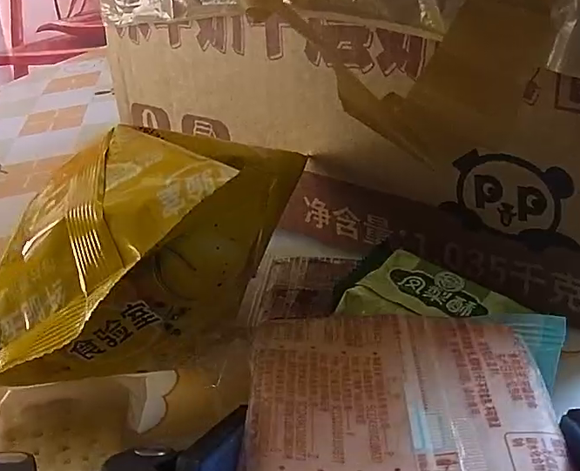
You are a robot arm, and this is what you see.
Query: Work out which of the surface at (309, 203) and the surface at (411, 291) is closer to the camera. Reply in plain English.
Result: The surface at (411, 291) is in front.
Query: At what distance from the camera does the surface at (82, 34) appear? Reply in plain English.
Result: That's 95.9 centimeters.
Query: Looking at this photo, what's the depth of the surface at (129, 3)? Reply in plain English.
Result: 31.1 centimeters or so.
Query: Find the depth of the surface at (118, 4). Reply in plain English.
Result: I'd say 31.8 centimeters.
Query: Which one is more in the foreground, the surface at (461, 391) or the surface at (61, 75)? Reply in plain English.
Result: Closer: the surface at (461, 391)
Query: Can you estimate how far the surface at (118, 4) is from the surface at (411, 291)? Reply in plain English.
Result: approx 21.4 centimeters
